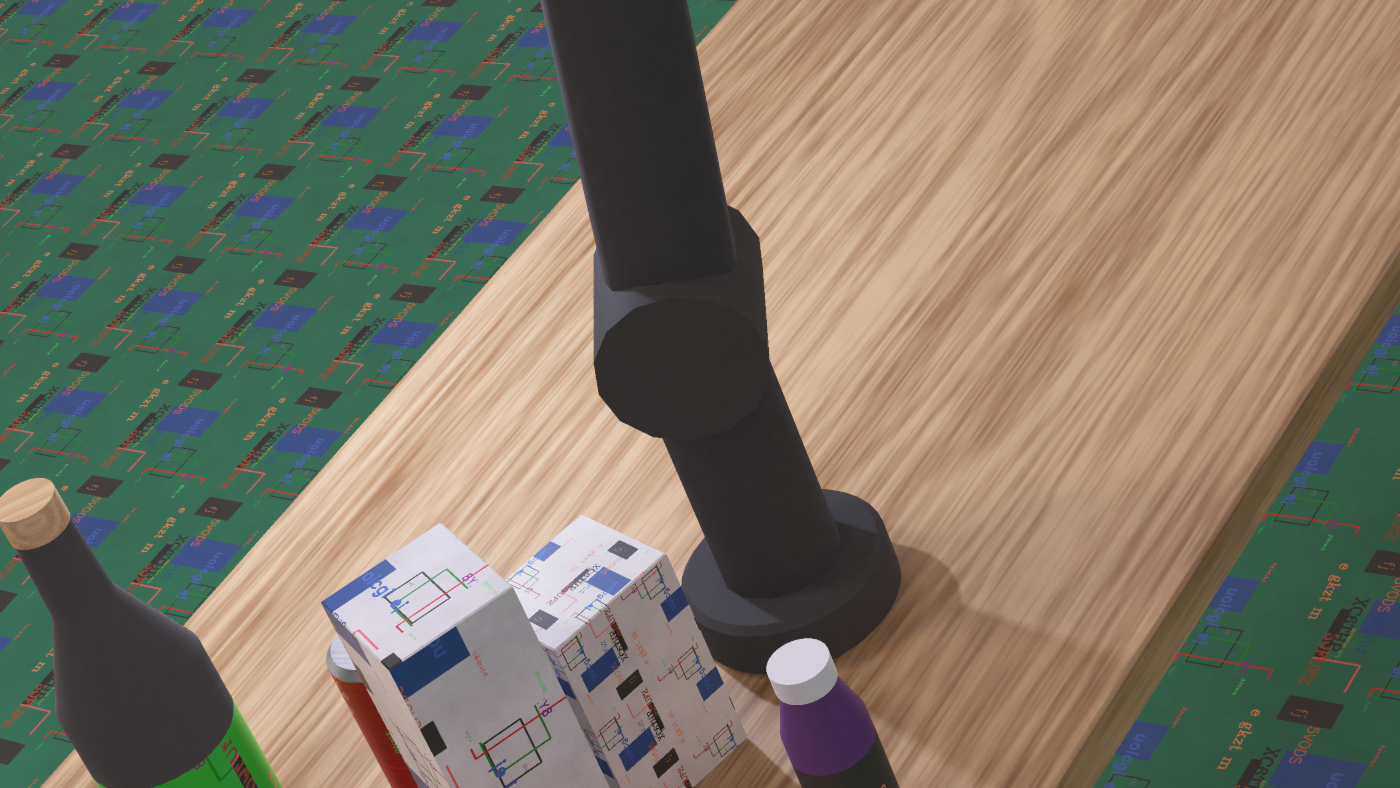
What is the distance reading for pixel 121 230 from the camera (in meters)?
3.62

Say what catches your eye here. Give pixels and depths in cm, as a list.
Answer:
- bottle (825, 722): 151.5 cm

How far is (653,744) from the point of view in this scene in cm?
164.1

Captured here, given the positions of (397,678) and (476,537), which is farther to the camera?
(476,537)

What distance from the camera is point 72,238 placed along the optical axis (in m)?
3.64

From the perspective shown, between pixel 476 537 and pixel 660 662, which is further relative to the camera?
pixel 476 537

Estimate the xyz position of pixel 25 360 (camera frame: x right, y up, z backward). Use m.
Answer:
(-0.704, 0.035, -3.469)

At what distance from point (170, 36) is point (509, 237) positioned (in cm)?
79.0

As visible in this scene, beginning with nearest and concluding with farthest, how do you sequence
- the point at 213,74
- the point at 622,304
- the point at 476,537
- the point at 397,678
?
the point at 397,678, the point at 622,304, the point at 476,537, the point at 213,74

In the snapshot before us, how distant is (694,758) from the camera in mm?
1663

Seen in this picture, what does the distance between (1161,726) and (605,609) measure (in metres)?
1.00

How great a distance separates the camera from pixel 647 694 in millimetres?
1629

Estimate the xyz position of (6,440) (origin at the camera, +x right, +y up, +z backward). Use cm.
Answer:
(-70.0, -4.7, -335.7)

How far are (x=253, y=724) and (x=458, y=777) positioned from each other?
31.8cm

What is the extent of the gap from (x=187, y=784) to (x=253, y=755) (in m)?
0.04

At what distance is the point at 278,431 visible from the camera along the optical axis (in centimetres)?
320.7

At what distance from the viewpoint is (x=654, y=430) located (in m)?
1.62

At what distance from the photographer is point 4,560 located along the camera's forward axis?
318.8 centimetres
